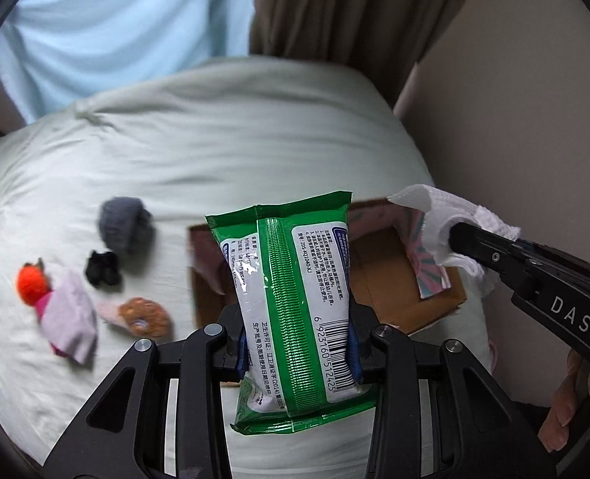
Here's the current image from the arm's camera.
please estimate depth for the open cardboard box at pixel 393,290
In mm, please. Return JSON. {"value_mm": 339}
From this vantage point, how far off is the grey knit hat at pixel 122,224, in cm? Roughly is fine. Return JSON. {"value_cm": 27}
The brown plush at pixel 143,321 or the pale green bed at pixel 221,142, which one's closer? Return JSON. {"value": "brown plush"}
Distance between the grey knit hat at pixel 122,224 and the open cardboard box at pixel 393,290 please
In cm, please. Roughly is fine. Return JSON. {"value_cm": 41}
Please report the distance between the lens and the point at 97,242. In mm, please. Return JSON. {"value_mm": 312}
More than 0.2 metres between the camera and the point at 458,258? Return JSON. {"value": false}
